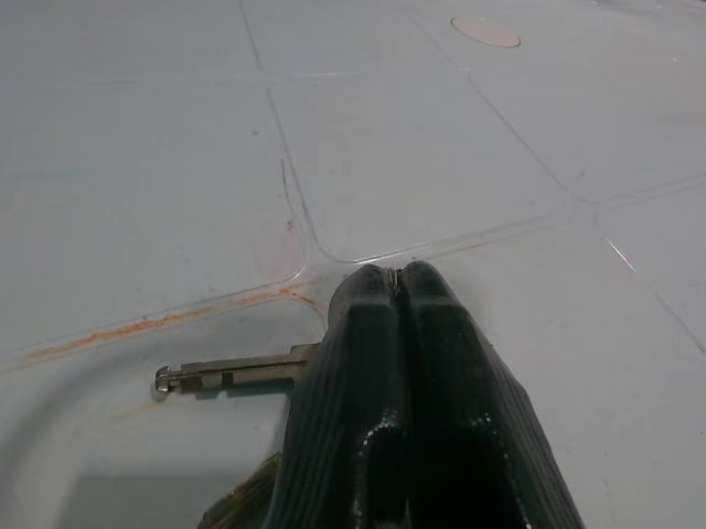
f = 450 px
From where this photo was taken, how far away is the surface at (x=666, y=187)?
[a] 184 mm [b] 400 mm [c] 868 mm
[a]

Between the surface at (x=137, y=174) and the surface at (x=682, y=184), which is further from where the shot was taken?
[a] the surface at (x=137, y=174) [b] the surface at (x=682, y=184)
[b]

Along the viewing direction, how far away is the surface at (x=196, y=338)?
[a] 101 mm [b] 196 mm
[a]

If I'm looking through this camera, how far away is the surface at (x=279, y=370)?
[a] 98 mm [b] 41 mm [c] 63 mm
[a]

Judging from the image, how far is the surface at (x=279, y=370) from the surface at (x=682, y=184)?
[a] 360 mm [b] 188 mm
[b]

Depth to the surface at (x=203, y=195), please.
[a] 89 mm [b] 131 mm
[b]

How far does the camera sit from the surface at (x=652, y=127)?
[a] 48 mm [b] 104 mm [c] 225 mm [d] 22 mm
[c]

